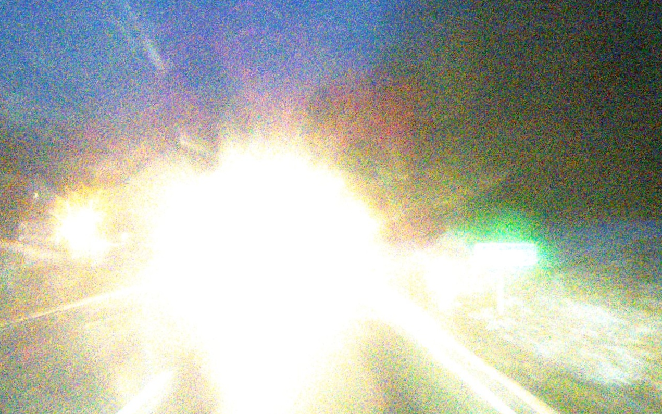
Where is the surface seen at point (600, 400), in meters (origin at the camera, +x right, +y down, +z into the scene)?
(2.51, 1.72, 7.77)

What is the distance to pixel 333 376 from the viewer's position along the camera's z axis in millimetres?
9373

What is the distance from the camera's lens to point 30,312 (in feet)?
54.8

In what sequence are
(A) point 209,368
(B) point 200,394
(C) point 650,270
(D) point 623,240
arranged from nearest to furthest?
1. (B) point 200,394
2. (A) point 209,368
3. (C) point 650,270
4. (D) point 623,240

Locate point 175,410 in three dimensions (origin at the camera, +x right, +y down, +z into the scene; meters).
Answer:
(-1.42, 1.76, 7.60)

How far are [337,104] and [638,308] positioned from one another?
56.4 meters

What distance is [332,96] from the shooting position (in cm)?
6603

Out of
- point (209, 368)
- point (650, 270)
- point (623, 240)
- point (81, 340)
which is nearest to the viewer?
point (209, 368)

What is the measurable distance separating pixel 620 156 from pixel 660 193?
122 inches

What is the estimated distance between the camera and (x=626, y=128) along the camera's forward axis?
18282 mm

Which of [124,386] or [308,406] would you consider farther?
[124,386]

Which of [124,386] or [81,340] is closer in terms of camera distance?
[124,386]

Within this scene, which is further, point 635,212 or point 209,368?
point 635,212

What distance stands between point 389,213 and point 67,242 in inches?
1038

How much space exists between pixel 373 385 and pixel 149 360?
124 inches

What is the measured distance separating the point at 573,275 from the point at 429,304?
3554 millimetres

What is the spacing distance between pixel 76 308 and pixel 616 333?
12.4m

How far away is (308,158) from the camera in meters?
66.4

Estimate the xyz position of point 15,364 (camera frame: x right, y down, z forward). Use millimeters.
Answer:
(-3803, 1810, 10083)

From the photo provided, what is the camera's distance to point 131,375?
9.35 meters

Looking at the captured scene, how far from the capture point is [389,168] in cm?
6646

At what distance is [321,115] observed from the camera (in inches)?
2602

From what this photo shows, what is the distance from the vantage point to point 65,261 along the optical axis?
225 ft
